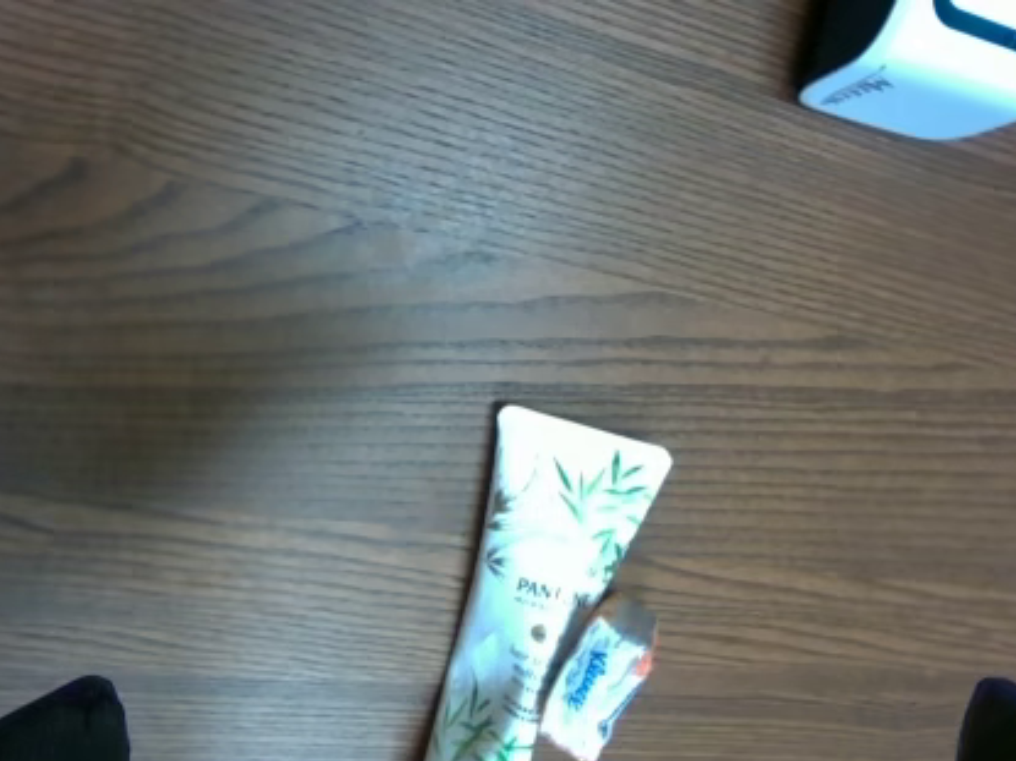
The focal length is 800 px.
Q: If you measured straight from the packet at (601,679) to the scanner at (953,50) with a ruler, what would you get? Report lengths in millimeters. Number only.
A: 270
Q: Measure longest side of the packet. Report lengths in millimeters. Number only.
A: 70
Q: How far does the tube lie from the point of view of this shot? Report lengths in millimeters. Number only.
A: 318
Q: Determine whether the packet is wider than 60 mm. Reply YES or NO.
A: NO
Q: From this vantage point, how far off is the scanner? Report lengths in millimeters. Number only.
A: 284
